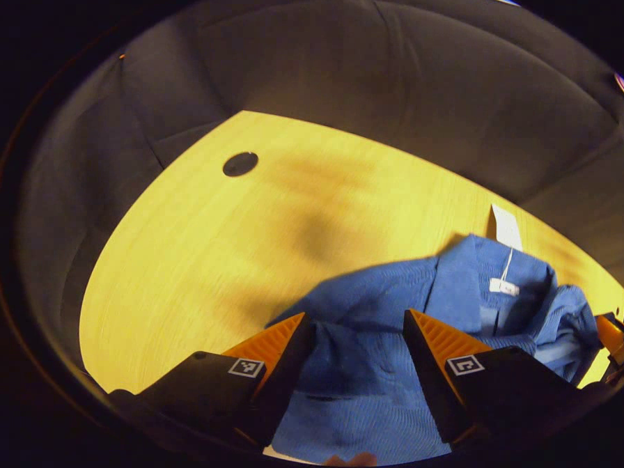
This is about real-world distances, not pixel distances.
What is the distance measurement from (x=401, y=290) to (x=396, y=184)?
180mm

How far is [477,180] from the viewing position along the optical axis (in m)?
0.245

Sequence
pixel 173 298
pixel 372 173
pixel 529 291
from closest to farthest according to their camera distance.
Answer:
1. pixel 529 291
2. pixel 173 298
3. pixel 372 173

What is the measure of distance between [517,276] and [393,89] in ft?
0.978

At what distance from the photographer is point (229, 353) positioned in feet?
0.307

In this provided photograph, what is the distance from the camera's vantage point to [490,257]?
19.8 cm

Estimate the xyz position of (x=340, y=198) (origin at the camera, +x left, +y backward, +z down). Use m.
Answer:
(-0.038, -0.303, -0.055)

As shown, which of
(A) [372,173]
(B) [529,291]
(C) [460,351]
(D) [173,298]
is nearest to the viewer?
(C) [460,351]

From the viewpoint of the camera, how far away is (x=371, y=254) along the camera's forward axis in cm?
26.0

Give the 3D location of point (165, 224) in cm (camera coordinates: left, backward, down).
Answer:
(24.5, -31.1, -1.9)

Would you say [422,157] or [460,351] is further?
[422,157]

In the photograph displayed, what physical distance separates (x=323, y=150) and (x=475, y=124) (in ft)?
0.785

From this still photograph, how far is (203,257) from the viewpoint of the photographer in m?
0.277

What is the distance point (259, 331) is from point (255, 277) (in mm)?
72

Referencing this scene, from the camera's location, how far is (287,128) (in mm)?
371

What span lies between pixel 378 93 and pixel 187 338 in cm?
40.8

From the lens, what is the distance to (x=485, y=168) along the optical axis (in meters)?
0.214

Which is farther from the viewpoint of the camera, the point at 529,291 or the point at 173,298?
the point at 173,298

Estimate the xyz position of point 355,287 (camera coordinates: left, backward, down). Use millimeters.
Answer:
(-43, -216, 61)

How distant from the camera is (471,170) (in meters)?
0.236

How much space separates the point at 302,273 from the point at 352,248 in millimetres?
68

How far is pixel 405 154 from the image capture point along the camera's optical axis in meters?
0.292

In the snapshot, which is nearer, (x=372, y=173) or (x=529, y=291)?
(x=529, y=291)
